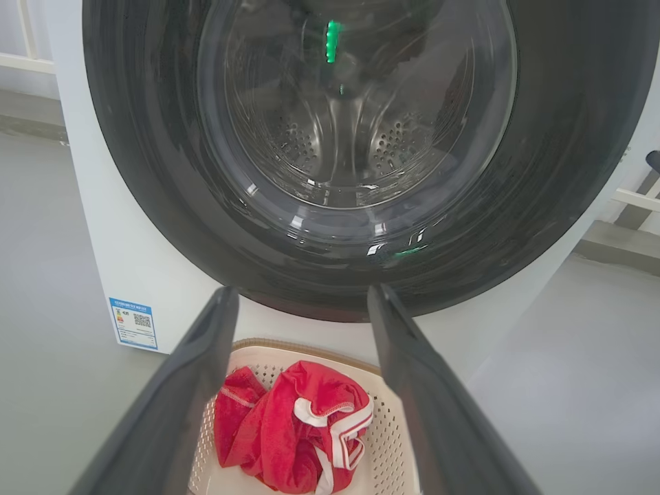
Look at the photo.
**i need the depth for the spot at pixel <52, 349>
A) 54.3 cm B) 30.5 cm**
A)

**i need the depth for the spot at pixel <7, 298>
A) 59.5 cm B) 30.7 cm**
A)

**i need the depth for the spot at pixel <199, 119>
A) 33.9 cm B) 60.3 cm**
A)

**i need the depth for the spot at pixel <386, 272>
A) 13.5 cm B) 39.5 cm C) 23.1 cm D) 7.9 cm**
B)

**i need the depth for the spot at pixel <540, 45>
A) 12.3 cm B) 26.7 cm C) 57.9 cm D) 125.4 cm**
B)

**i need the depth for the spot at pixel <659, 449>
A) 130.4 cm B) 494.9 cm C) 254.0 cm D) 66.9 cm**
D)

